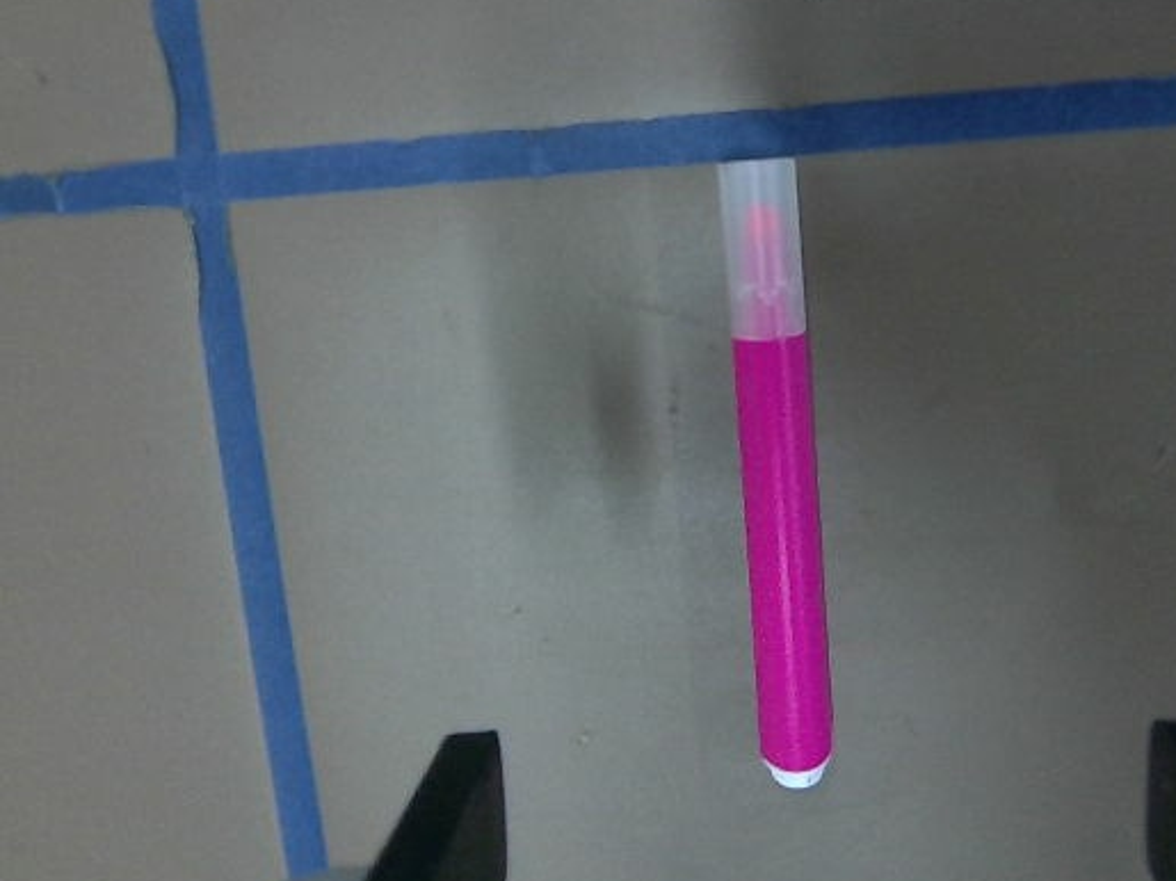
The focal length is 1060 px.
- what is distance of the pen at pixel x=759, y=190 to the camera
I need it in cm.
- About 21.2 centimeters
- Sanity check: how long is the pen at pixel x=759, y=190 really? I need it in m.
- About 0.134 meters
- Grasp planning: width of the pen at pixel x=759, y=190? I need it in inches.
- About 0.6 inches
